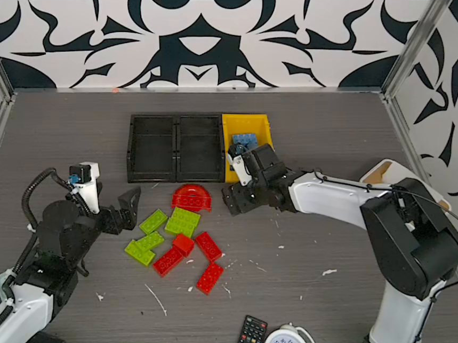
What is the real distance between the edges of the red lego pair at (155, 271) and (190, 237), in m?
0.107
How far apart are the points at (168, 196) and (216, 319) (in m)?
0.305
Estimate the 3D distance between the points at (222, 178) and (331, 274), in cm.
32.1
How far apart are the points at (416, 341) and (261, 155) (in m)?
0.380
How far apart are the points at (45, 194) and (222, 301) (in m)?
0.470
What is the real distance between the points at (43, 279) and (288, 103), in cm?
88.7
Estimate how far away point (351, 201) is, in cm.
57.9
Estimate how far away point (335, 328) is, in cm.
81.4
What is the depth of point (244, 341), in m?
0.786
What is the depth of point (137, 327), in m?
0.816
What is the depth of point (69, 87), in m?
1.277
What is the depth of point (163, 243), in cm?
92.5
